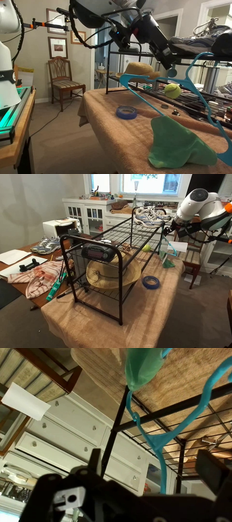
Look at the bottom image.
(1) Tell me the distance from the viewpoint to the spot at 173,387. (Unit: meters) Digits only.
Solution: 0.435
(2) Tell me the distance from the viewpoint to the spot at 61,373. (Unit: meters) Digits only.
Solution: 1.457
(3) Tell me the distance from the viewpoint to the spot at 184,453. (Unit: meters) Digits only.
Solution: 0.633
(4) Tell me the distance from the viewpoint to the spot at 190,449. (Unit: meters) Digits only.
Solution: 0.613
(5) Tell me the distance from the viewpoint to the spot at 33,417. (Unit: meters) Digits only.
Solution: 1.355
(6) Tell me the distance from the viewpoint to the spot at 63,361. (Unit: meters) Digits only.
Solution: 1.442
